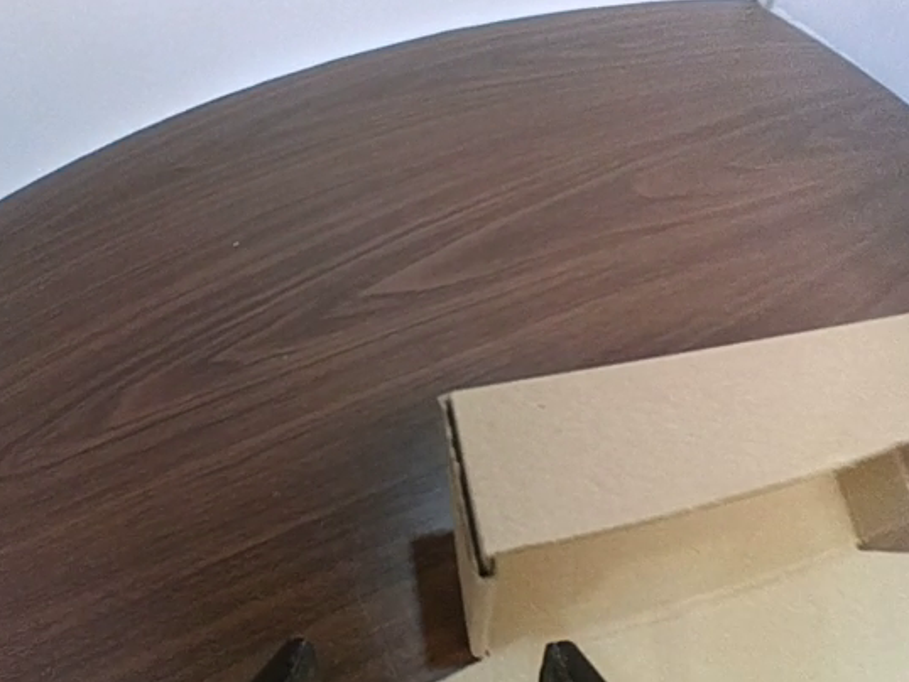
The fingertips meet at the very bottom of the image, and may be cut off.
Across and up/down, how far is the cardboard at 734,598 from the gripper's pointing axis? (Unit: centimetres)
Shift 12.6 cm right and 7.9 cm down.

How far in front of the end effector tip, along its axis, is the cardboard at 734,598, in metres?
Approximately 0.081 m.

